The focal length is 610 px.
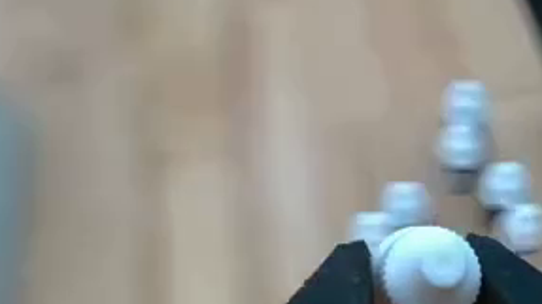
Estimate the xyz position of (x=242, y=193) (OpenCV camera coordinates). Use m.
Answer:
(-0.014, 0.022, 0.331)

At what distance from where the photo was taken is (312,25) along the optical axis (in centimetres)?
37.7

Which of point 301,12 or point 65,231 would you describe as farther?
point 301,12

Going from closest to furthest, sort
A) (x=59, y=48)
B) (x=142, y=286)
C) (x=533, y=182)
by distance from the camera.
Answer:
(x=533, y=182) → (x=142, y=286) → (x=59, y=48)

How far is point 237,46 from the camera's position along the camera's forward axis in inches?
15.08

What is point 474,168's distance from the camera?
272 mm

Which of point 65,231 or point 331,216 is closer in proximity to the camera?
point 331,216

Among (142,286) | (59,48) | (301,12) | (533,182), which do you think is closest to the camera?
(533,182)

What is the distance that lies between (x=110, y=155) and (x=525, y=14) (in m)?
0.255

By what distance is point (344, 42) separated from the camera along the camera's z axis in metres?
0.366

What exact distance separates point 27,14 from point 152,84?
121mm

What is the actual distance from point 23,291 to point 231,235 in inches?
4.36

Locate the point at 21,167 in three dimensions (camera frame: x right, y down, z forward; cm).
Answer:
(-14.2, 0.9, 37.4)

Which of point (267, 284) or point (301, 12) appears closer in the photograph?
point (267, 284)

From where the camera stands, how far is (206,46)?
389 millimetres

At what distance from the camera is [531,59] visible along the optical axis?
0.329 metres

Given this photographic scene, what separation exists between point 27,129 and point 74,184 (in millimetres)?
55

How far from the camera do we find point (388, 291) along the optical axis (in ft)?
0.274

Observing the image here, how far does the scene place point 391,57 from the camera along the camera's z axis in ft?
1.154

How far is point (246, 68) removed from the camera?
1.222ft

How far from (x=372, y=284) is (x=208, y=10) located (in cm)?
33.8

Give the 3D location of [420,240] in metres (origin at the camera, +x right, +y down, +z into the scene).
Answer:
(0.021, 0.012, 0.084)

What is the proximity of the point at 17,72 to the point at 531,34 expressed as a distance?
0.319 metres
